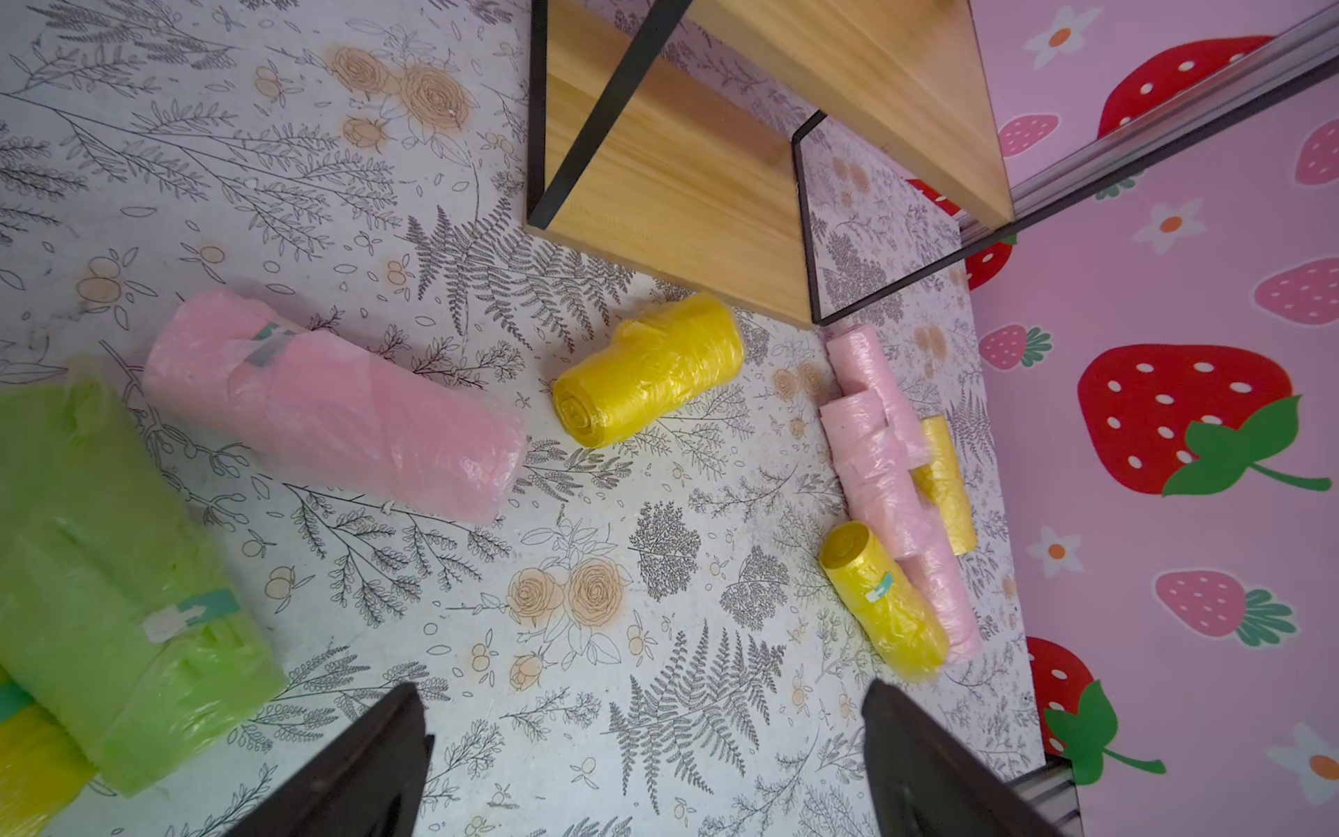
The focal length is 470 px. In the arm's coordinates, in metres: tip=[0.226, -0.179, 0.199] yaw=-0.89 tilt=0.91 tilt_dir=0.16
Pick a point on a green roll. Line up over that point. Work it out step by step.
Green roll: at (109, 566)
Going straight down, the gripper lands at: (460, 626)
Gap right in the image ≈ -0.124 m
Gap up in the image ≈ 0.026 m
Image right, in the arm's axes = (cos(yaw), sin(yaw)) = (cos(-0.89), sin(-0.89)) = (0.629, -0.777)
Image up, in the arm's axes = (-sin(yaw), cos(yaw)) = (0.777, 0.629)
Move = gap right × image right + gap up × image up = -0.124 × (0.629, -0.777) + 0.026 × (0.777, 0.629) = (-0.058, 0.113) m
Target = tip + move = (0.226, -0.179) + (-0.058, 0.113) = (0.168, -0.066) m
Distance to move = √((-0.058)² + 0.113²) = 0.127 m
Lined up before moving (within 0.02 m)? 0.127 ≥ 0.02, so no
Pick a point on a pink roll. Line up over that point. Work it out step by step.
Pink roll: at (335, 406)
Going straight down, the gripper lands at: (460, 626)
Gap right in the image ≈ -0.070 m
Gap up in the image ≈ 0.087 m
Image right, in the arm's axes = (cos(yaw), sin(yaw)) = (cos(-0.89), sin(-0.89)) = (0.629, -0.777)
Image up, in the arm's axes = (-sin(yaw), cos(yaw)) = (0.777, 0.629)
Move = gap right × image right + gap up × image up = -0.070 × (0.629, -0.777) + 0.087 × (0.777, 0.629) = (0.024, 0.109) m
Target = tip + move = (0.226, -0.179) + (0.024, 0.109) = (0.250, -0.070) m
Distance to move = √(0.024² + 0.109²) = 0.112 m
Lined up before moving (within 0.02 m)? 0.112 ≥ 0.02, so no
